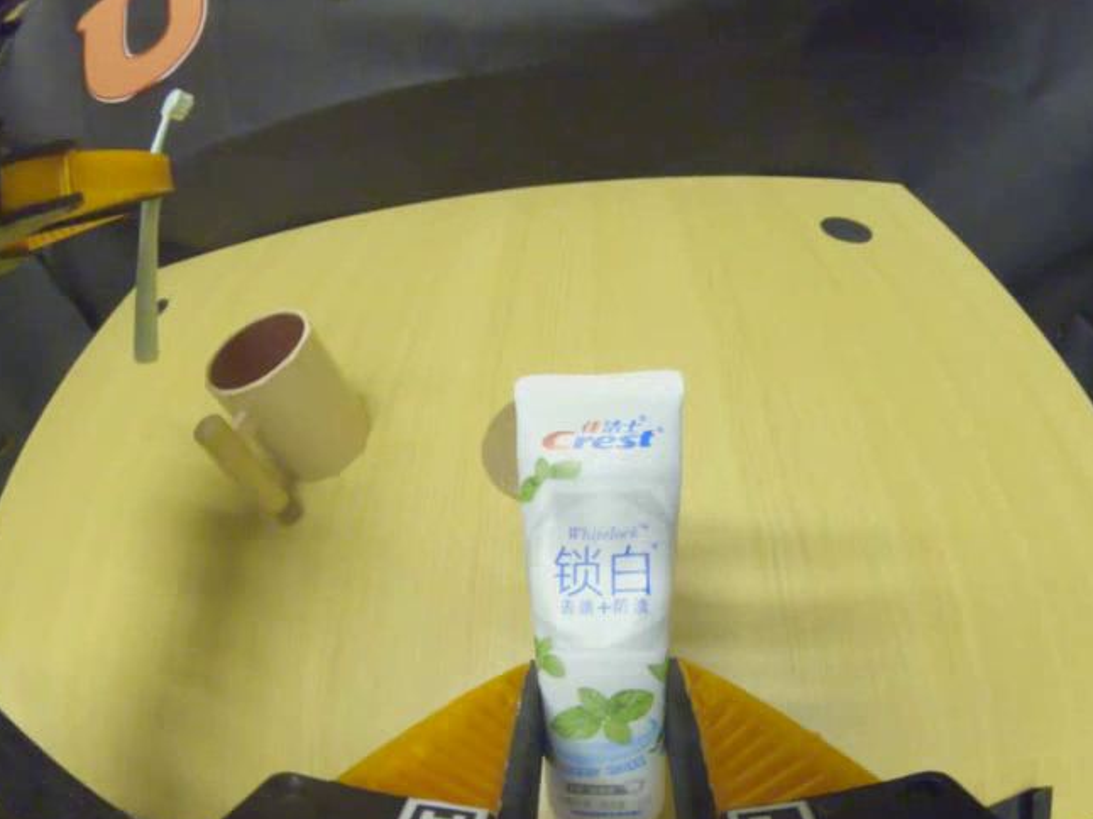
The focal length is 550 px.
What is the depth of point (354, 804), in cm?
6.2
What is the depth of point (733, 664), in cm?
23.0
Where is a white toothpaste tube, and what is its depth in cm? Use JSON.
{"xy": [591, 420], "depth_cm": 11.2}
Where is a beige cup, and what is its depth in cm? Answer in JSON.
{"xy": [298, 415], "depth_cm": 28.7}
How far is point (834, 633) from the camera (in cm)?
23.6
